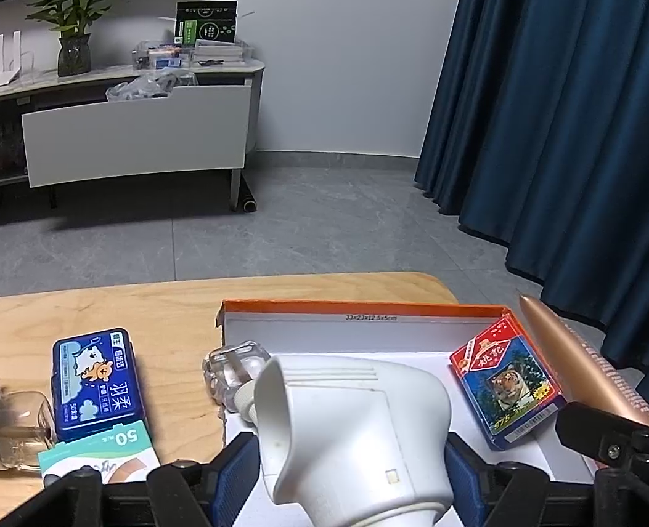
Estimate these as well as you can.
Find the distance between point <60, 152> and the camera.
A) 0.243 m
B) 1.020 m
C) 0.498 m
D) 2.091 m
B
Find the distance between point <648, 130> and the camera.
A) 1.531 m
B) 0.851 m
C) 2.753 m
B
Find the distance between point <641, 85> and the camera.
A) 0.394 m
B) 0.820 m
B
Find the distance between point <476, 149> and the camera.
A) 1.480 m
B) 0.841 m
A
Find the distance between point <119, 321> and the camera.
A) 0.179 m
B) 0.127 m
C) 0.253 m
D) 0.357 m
D
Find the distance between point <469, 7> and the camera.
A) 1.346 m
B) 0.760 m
A
